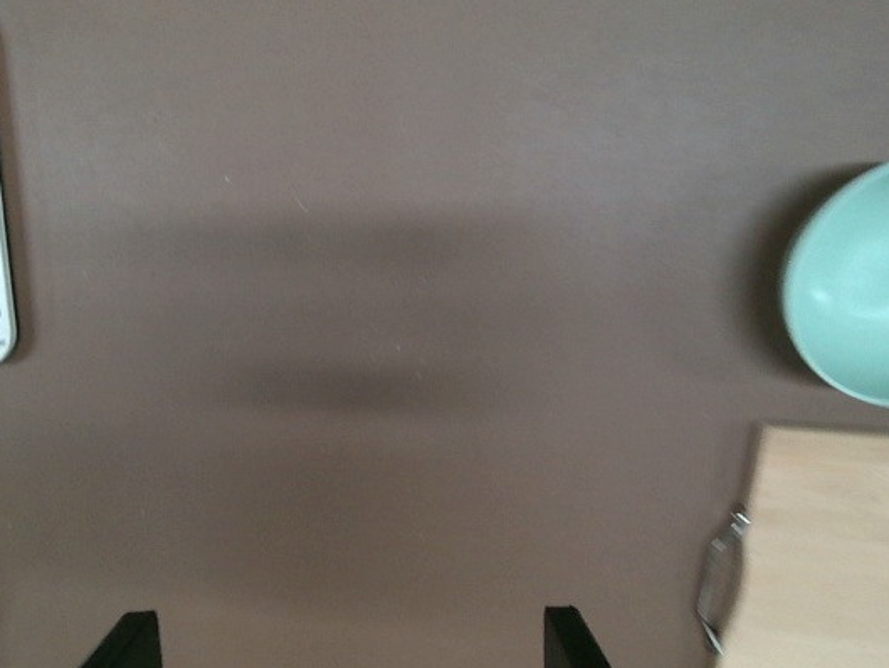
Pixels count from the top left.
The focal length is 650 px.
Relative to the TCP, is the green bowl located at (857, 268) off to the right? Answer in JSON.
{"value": true}

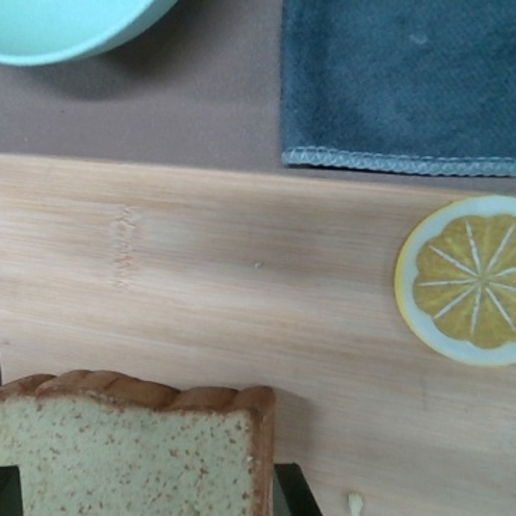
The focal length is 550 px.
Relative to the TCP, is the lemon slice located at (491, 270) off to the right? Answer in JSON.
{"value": true}

